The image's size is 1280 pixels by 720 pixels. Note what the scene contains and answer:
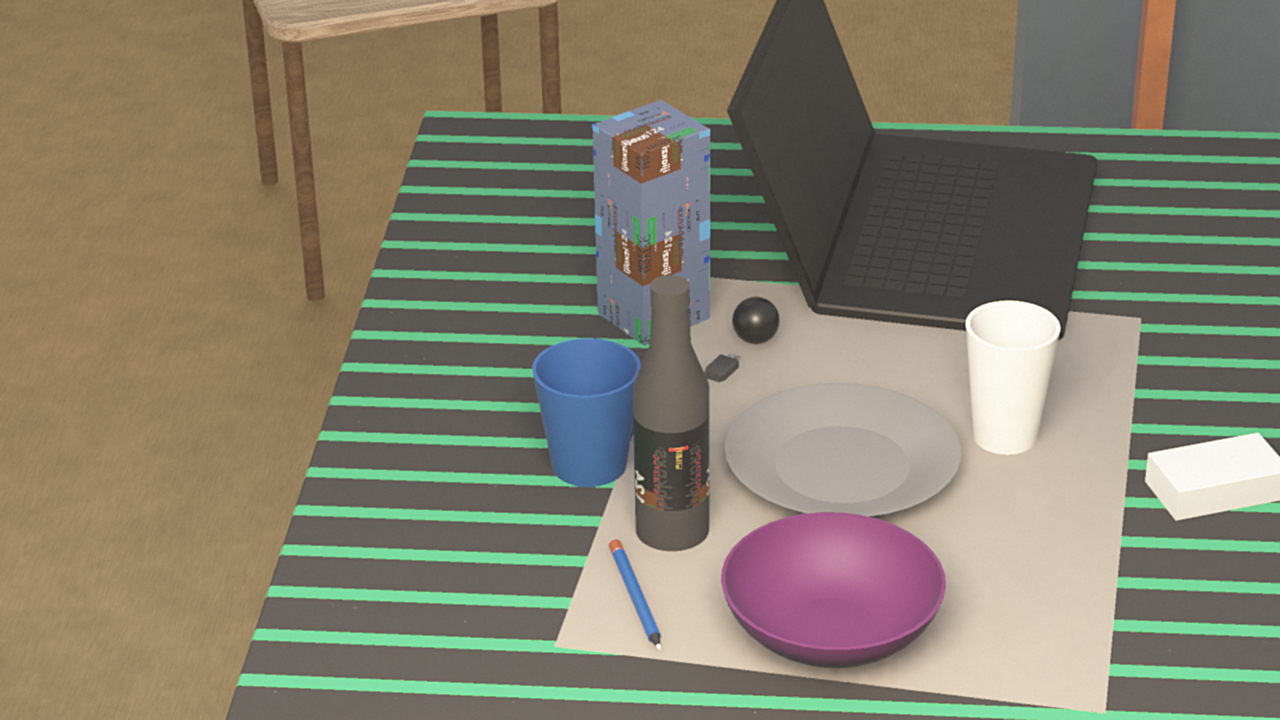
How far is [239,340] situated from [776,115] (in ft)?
5.424

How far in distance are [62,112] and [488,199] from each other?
2104 mm

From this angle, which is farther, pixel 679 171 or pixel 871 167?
pixel 871 167

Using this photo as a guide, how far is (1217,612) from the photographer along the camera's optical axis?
2028mm

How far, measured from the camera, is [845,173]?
2.551m

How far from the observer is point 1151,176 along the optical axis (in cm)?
261.0

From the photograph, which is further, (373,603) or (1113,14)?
(1113,14)

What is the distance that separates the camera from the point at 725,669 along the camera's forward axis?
197.9 centimetres

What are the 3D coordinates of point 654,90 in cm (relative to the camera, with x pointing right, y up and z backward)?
(2.5, 46.6, -453.8)

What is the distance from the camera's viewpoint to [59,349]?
3.865 metres

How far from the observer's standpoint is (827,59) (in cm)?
257.4

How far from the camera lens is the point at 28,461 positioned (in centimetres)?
362.4

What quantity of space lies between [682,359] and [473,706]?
31.0 cm

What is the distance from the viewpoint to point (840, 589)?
2050mm

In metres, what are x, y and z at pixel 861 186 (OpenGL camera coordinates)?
(0.217, 0.170, -2.577)

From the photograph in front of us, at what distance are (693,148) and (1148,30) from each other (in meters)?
1.496

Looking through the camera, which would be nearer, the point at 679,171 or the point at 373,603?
the point at 373,603
